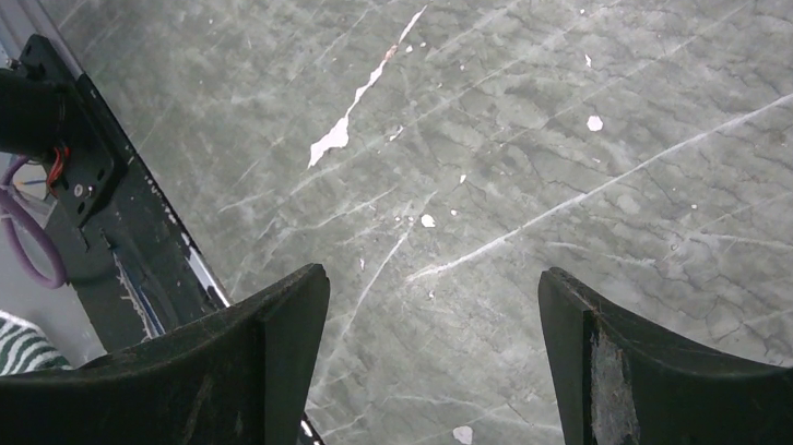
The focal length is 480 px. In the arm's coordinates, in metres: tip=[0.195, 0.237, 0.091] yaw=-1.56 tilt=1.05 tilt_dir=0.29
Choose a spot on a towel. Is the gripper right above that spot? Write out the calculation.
Towel: pixel (15, 349)
Going straight down, the gripper lands at: (517, 275)
Gap right in the picture ≈ -0.407 m
Gap up in the picture ≈ -0.059 m
Picture right, in the arm's axes = (cos(yaw), sin(yaw)) = (cos(-1.56), sin(-1.56)) = (0.011, -1.000)
Picture up, in the arm's axes = (-sin(yaw), cos(yaw)) = (1.000, 0.011)
Move = gap right × picture right + gap up × picture up = -0.407 × (0.011, -1.000) + (-0.059) × (1.000, 0.011) = (-0.063, 0.406) m
Target = tip + move = (0.195, 0.237) + (-0.063, 0.406) = (0.132, 0.643) m
Length of the move = √((-0.063)² + 0.406²) = 0.411 m
Lined up (within 0.02 m)? 0.411 ≥ 0.02, so no
